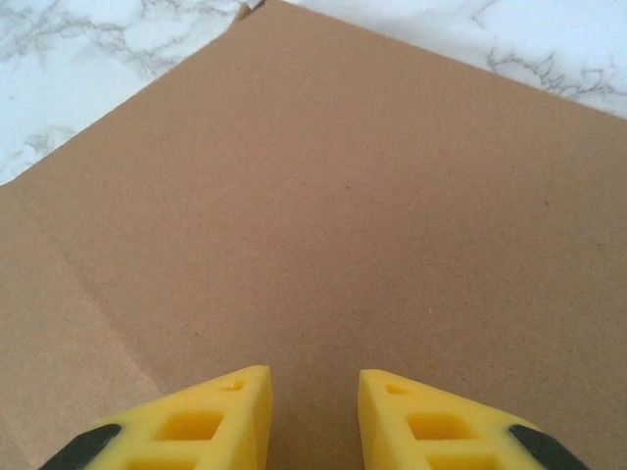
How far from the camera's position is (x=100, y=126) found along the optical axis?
17.9 cm

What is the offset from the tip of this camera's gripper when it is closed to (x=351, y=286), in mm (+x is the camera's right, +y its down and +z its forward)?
(11, -21, 29)

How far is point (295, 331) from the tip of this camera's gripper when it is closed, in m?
0.025

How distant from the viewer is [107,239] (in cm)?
14.4

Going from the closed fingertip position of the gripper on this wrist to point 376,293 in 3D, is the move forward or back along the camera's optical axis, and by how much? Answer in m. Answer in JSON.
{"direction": "forward", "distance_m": 0.027}

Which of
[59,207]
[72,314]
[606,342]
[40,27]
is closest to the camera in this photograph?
[606,342]

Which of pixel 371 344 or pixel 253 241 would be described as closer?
pixel 371 344

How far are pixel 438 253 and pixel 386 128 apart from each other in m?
0.057

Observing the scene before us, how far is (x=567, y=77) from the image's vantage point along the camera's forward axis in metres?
0.182

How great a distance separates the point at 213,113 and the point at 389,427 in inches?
5.95

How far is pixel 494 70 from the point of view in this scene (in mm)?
197

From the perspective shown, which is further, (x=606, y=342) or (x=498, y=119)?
(x=498, y=119)

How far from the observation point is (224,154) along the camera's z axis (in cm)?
15.8

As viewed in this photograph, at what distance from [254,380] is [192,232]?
0.244 ft

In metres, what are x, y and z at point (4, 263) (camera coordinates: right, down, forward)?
(-0.119, 0.010, 0.147)

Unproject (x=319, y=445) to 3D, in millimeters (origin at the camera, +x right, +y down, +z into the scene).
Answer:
(2, 54, 100)

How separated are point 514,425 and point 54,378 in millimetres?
131

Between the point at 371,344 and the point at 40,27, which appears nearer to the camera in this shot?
the point at 371,344

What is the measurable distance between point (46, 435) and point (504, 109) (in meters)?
0.191

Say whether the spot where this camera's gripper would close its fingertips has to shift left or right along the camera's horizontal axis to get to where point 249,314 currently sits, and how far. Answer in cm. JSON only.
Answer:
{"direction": "left", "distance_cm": 2.1}

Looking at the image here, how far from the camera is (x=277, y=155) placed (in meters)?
0.155

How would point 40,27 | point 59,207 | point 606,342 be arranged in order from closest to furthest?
point 606,342, point 59,207, point 40,27

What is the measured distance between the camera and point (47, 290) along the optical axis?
138 mm

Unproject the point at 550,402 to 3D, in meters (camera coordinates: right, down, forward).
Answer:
(0.062, 0.043, 0.099)

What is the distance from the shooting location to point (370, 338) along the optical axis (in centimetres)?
11.3

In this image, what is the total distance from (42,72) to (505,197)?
0.444 m

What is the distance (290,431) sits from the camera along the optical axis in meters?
0.103
